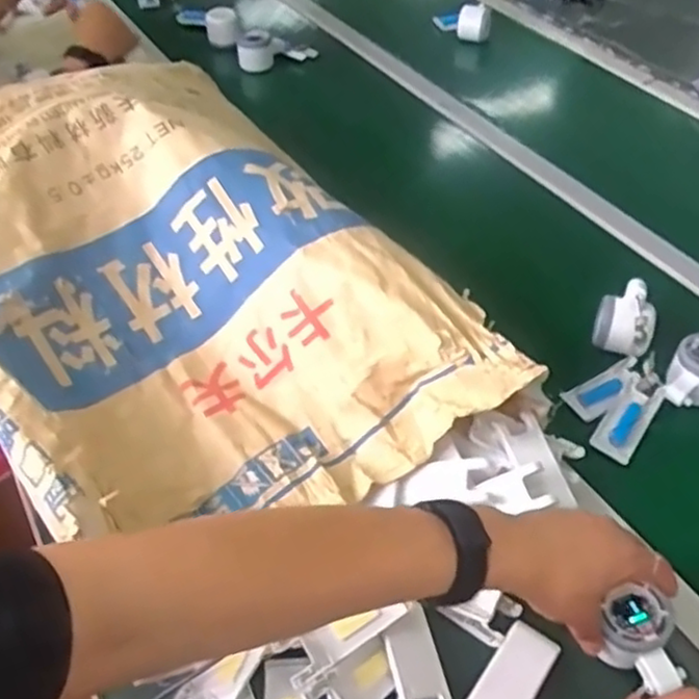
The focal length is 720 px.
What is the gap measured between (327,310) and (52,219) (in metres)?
0.31

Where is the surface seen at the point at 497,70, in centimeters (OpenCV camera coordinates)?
(32.0, -60.0, 153.5)

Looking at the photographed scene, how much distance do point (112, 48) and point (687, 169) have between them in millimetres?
1027

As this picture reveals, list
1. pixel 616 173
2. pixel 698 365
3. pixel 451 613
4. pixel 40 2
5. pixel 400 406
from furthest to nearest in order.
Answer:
pixel 40 2 > pixel 616 173 > pixel 698 365 > pixel 400 406 > pixel 451 613

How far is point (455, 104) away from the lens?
128.4 centimetres

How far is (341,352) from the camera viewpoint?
2.129 feet

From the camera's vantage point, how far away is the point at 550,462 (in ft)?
2.05

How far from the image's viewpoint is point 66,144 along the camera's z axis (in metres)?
0.79

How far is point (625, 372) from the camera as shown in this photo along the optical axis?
2.487ft

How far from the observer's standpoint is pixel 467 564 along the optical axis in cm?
42.3

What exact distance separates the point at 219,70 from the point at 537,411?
1.11m

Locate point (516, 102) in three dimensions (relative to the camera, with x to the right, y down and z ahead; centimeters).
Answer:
(37.1, -54.8, 158.1)

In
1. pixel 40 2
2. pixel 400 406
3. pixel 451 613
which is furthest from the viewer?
pixel 40 2

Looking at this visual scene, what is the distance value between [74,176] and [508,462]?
0.53m

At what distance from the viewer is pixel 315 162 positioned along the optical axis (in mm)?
1687

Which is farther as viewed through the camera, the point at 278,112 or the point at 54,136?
the point at 278,112

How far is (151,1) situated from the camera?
177.3 cm

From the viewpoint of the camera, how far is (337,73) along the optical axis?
58.44 inches

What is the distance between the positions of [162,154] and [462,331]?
0.38m

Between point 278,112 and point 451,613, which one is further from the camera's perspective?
point 278,112

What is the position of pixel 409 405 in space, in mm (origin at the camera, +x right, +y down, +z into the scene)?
(54, 50, 644)

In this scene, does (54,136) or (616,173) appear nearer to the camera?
(54,136)

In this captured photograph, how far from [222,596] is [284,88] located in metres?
1.30
